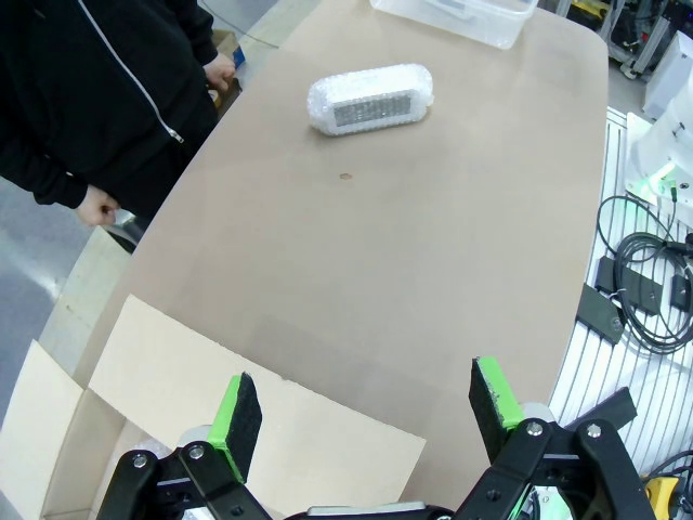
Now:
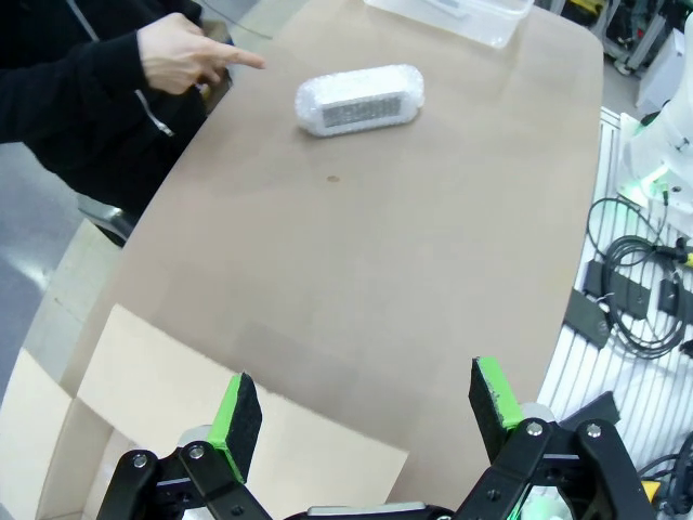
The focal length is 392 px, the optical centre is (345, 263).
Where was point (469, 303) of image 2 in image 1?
[482, 296]
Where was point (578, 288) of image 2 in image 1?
[591, 284]
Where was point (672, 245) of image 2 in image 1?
[682, 241]
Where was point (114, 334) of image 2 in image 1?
[127, 325]
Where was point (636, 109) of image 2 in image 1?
[643, 113]
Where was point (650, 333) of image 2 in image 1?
[664, 328]
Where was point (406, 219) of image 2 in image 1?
[418, 214]
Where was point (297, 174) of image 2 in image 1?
[310, 172]
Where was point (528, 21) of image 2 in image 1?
[533, 22]
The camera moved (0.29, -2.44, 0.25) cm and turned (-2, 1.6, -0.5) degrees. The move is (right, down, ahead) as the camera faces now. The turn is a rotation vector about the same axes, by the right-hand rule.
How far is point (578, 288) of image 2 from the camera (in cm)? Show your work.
Same point in image 1: (591, 284)
Lens distortion: too large to triangulate
Estimated depth ≈ 60.0 cm
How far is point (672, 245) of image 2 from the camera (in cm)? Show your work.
Same point in image 1: (682, 241)
Lens distortion: too large to triangulate
Estimated depth ≈ 60.9 cm
